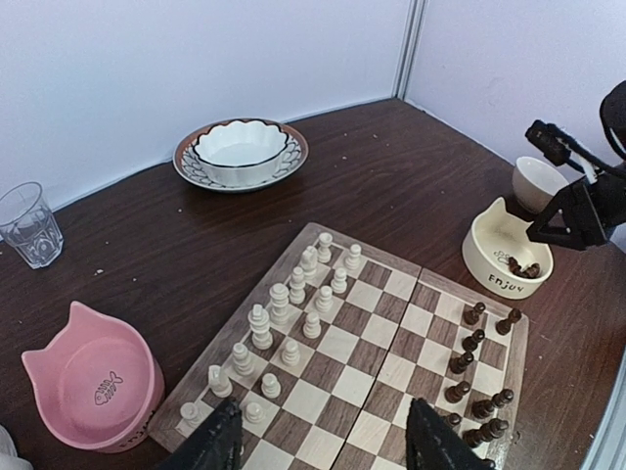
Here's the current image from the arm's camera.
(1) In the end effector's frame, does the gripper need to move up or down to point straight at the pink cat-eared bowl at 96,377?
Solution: down
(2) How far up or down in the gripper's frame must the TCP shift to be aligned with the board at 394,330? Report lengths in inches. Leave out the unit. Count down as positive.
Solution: 4.4
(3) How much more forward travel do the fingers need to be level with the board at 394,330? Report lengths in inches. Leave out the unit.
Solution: 7.0
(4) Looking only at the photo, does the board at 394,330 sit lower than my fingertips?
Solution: No.
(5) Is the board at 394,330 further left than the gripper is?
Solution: No.
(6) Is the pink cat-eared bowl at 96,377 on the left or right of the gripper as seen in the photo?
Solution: left
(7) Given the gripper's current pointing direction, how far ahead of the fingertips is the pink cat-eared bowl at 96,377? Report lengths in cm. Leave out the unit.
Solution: 10.8
